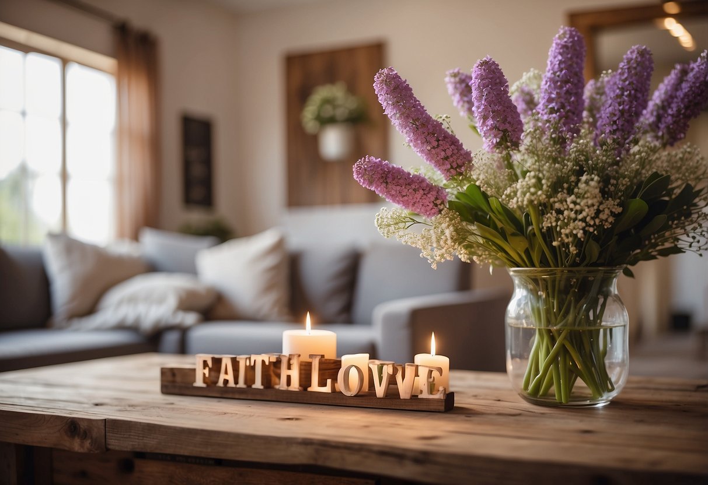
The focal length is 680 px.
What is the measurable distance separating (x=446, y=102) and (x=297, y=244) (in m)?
1.72

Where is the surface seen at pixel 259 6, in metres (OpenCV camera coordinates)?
(-0.73, -1.83, 5.25)

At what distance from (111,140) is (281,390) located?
354 centimetres

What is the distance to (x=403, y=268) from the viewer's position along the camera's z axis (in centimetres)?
321

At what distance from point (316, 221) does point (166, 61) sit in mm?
1538

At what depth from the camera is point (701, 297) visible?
6.40m

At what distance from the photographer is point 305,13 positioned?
5152 mm

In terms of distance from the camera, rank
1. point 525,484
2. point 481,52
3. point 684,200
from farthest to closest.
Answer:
point 481,52, point 684,200, point 525,484

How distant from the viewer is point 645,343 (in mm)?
5820

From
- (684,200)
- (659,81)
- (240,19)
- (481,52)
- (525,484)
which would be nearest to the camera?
(525,484)

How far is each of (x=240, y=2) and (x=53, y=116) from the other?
1852 mm

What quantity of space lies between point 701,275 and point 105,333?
5929mm

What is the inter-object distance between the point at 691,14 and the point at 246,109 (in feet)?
10.4

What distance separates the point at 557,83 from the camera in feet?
3.59

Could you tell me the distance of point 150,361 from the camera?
6.22ft

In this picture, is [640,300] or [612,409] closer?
[612,409]

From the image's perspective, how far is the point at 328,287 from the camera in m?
3.38

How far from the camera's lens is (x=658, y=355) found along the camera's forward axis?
4988mm

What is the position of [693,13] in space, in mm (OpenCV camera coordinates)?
(2060, -1392, 4121)

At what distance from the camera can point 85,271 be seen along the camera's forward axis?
3.17m

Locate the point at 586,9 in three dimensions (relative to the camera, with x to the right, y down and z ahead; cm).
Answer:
(148, -149, 434)

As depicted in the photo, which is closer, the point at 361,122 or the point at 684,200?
the point at 684,200

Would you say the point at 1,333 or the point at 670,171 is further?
the point at 1,333
